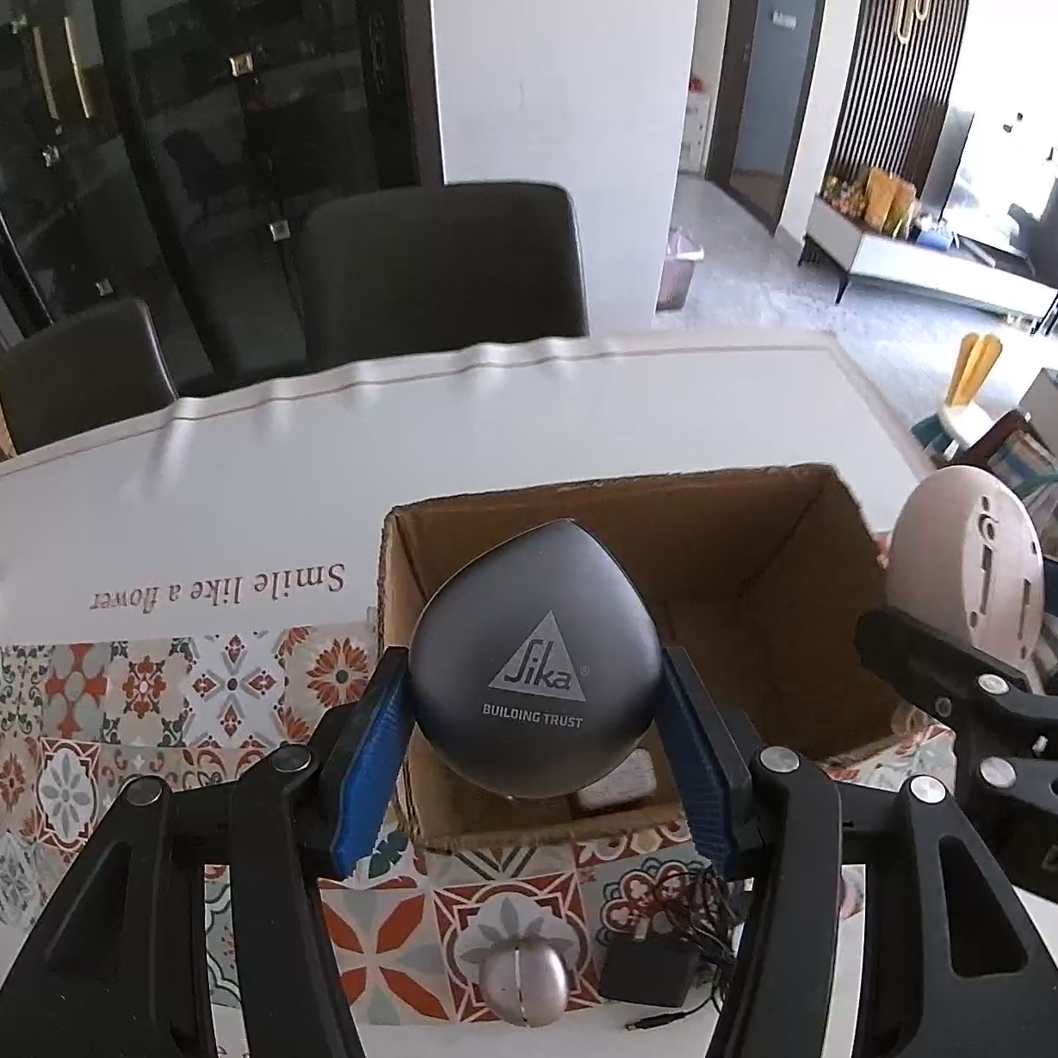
Question: In this wrist-camera shot, is the dark grey rounded Sika case near x=536, y=658 to the right or the left of the open cardboard box near x=756, y=541?
Answer: left

Question: Is the dark grey rounded Sika case near x=536, y=658 farther from the camera than the open cardboard box near x=756, y=541? Answer farther if so, closer if not.
Answer: closer

Question: Would the dark grey rounded Sika case near x=536, y=658 be too wide to fit between fingers spread 30 mm apart? Yes or no?
Answer: yes

